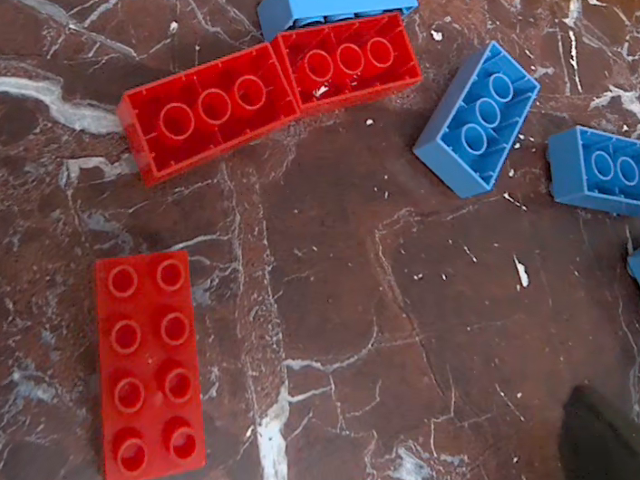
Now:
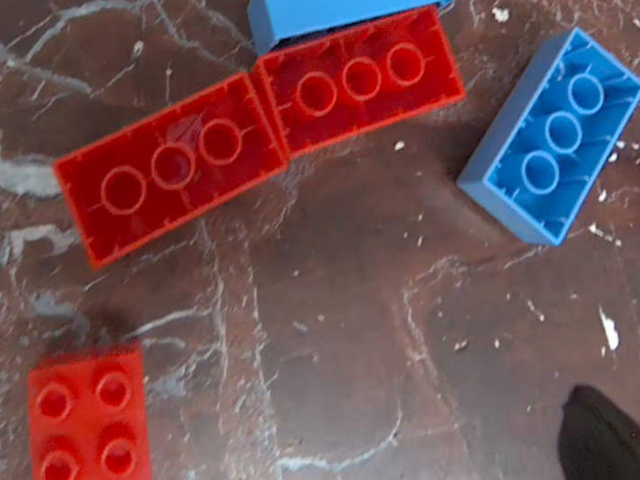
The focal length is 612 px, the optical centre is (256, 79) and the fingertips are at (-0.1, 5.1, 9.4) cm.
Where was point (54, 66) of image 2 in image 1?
[107, 33]
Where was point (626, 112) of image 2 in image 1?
[527, 106]
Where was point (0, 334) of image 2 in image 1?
[57, 244]
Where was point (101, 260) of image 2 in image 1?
[160, 173]
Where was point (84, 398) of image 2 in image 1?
[147, 280]
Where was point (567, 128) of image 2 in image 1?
[490, 109]
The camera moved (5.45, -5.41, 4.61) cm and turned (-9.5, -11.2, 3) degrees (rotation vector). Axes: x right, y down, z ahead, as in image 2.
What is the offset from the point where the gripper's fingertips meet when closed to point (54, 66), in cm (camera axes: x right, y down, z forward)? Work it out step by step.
Same point in image 1: (107, 33)
Lens distortion: small
With the camera's turn undone = (107, 33) rotated by (9.5, 11.2, -3) degrees = (223, -64)
Shift in x = 223 - 54 = 169 px
Pixels from centre = 223 - 256 = -33 px
Depth = (focal length · move right - pixels from centre · move ahead) / shift = (612 · 5.45 - (-33) · 4.61) / 169 = (3335.4 - (-152.13)) / 169 = 3487.53 / 169 = 20.6 cm
Right of the camera = (x - centre x) · depth / focal length = (54 - 256) · 20.6 / 612 = -6.8 cm
Down from the camera = (y - centre y) · depth / focal length = (66 - 79) · 20.6 / 612 = -0.4 cm
From the fingertips = (right, down, depth) - fingertips = (-6.8, -0.4, 20.6) - (-0.1, 5.1, 9.4) = (-6.7, -5.5, 11.2) cm
If I closed now, would that point be between the fingertips? no
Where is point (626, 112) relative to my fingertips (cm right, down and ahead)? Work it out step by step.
Same point in image 1: (527, 106)
Lens distortion: small
With the camera's turn undone = (527, 106) rotated by (9.5, 11.2, -3) degrees = (688, -19)
Shift in y = -19 - 112 = -131 px
Pixels from centre = -19 - 79 = -98 px
Depth = (focal length · move down - pixels from centre · move ahead) / shift = (612 · (-5.41) - (-98) · 4.61) / (-131) = (-3310.92 - (-451.78)) / (-131) = -2859.14 / (-131) = 21.8 cm
Right of the camera = (x - centre x) · depth / focal length = (626 - 256) · 21.8 / 612 = 13.2 cm
Down from the camera = (y - centre y) · depth / focal length = (112 - 79) · 21.8 / 612 = 1.2 cm
From the fingertips = (right, down, depth) - fingertips = (13.2, 1.2, 21.8) - (-0.1, 5.1, 9.4) = (13.3, -3.9, 12.4) cm
If I closed now, would that point be between the fingertips? no
